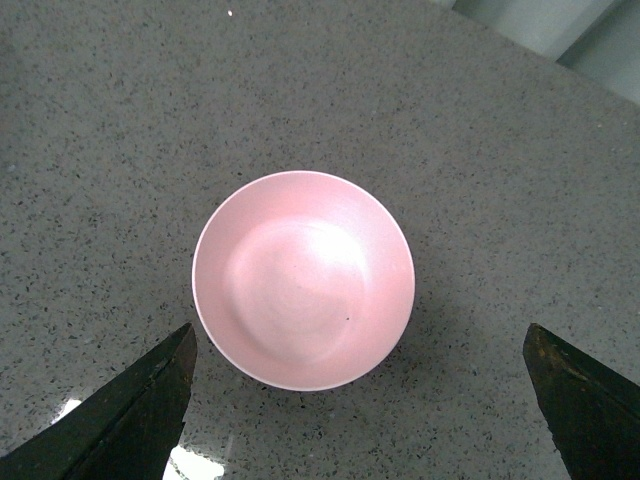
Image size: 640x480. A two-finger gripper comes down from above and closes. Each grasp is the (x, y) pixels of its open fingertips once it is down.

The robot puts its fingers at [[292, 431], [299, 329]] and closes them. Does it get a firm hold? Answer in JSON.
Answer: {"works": true}

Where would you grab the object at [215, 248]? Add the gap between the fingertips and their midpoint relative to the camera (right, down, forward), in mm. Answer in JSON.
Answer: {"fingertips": [[178, 248], [259, 263]], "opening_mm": 48, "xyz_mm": [-60, 7, 236]}

